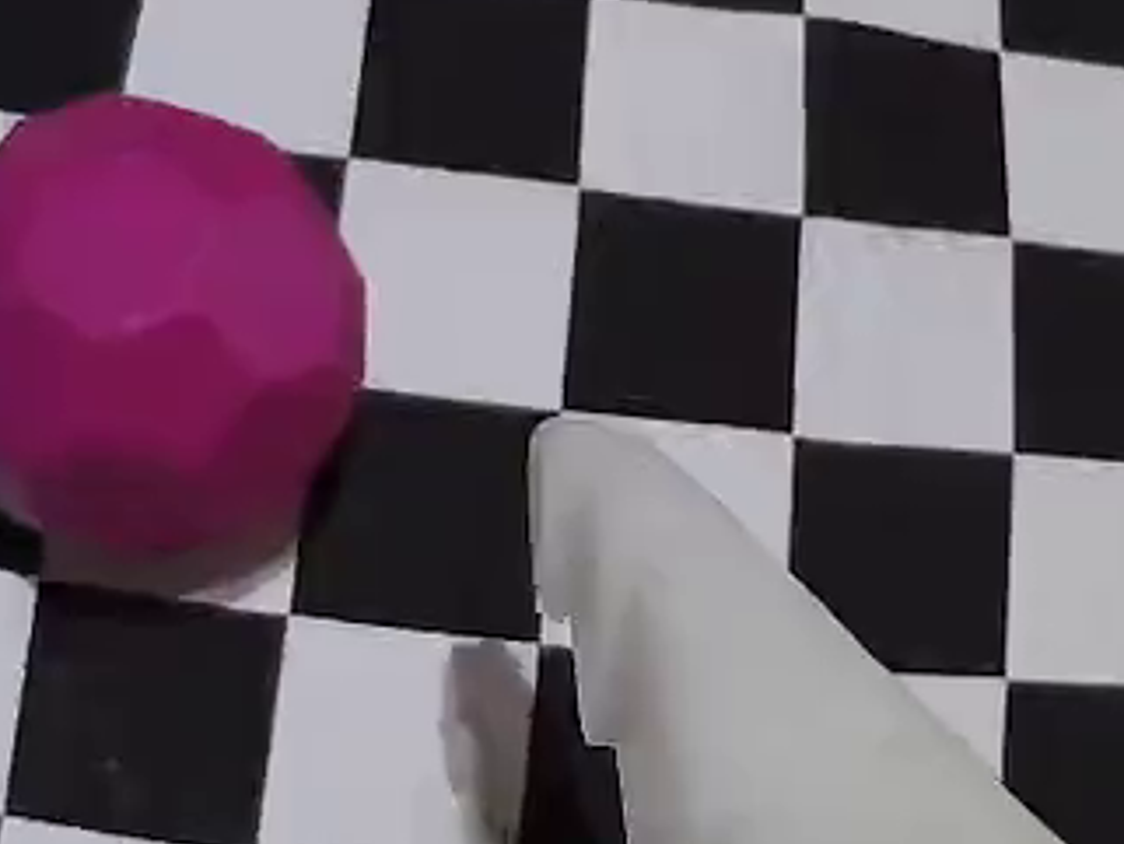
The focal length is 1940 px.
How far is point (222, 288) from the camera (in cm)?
12.8
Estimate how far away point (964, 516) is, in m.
0.15
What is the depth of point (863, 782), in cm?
7.6
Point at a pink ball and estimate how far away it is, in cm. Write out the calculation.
Pixel: (145, 327)
Edge pixels: (39, 534), (233, 122)
Span in the image = √((233 − 39)² + (534 − 122)²) = 455 px
True span ≈ 3.2 cm
Depth = focal length × true span / span in the image = 1940 × 3.2 / 455 = 13.6 cm
